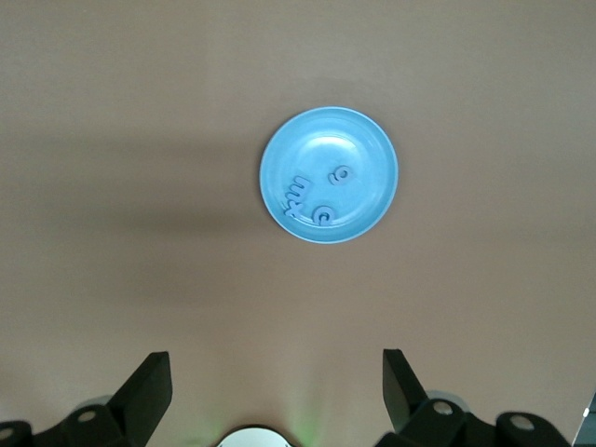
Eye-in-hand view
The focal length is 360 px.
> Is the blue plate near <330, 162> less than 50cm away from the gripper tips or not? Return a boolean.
True
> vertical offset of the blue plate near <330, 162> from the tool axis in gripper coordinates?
10.8cm up
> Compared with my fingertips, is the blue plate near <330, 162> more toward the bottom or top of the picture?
Top
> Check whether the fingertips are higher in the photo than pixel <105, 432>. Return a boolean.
True
